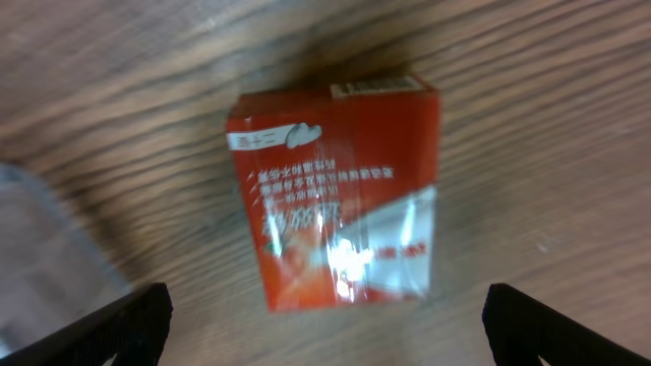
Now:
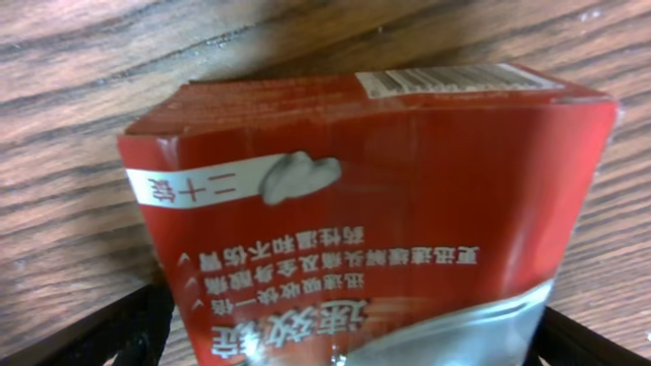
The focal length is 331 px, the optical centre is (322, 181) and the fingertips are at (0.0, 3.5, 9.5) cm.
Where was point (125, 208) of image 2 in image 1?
[203, 170]
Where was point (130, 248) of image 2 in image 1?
[204, 196]
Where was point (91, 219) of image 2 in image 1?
[184, 176]
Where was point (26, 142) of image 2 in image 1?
[151, 132]
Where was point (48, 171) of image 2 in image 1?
[162, 148]
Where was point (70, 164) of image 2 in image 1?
[174, 143]
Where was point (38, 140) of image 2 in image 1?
[157, 131]
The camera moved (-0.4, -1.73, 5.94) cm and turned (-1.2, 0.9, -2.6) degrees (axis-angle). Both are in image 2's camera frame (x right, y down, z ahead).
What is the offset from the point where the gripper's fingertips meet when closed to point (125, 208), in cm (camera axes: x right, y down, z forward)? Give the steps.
Same point in image 1: (203, 170)
Lens distortion: small
Corrected for the turn = (203, 170) rotated by (1.2, -0.9, 2.6) degrees = (198, 157)
Shift in x = 198 - 125 = 73 px
Pixels from centre = 198 - 322 = -124 px
Depth = (focal length * move right - pixels from centre * move ahead) / shift = (331 * (-0.4) - (-124) * 5.94) / 73 = (-132.4 - (-736.56)) / 73 = 604.16 / 73 = 8.3 cm
Right of the camera = (x - centre x) * depth / focal length = (125 - 322) * 8.3 / 331 = -4.9 cm
Down from the camera = (y - centre y) * depth / focal length = (208 - 181) * 8.3 / 331 = 0.7 cm
Offset = (right, down, depth) - fingertips = (-4.9, 0.7, 8.3) - (0.0, 3.5, 9.5) = (-4.9, -2.8, -1.2) cm
Is that point where the fingertips would close? no
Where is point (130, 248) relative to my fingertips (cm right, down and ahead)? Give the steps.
Same point in image 1: (204, 196)
Lens distortion: small
Corrected for the turn = (204, 196) rotated by (1.2, -0.9, 2.6) degrees = (198, 184)
Shift in x = 198 - 130 = 68 px
Pixels from centre = 198 - 322 = -124 px
Depth = (focal length * move right - pixels from centre * move ahead) / shift = (331 * (-0.4) - (-124) * 5.94) / 68 = (-132.4 - (-736.56)) / 68 = 604.16 / 68 = 8.9 cm
Right of the camera = (x - centre x) * depth / focal length = (130 - 322) * 8.9 / 331 = -5.2 cm
Down from the camera = (y - centre y) * depth / focal length = (248 - 181) * 8.9 / 331 = 1.8 cm
Offset = (right, down, depth) - fingertips = (-5.2, 1.8, 8.9) - (0.0, 3.5, 9.5) = (-5.2, -1.7, -0.6) cm
Is that point where the fingertips would close? no
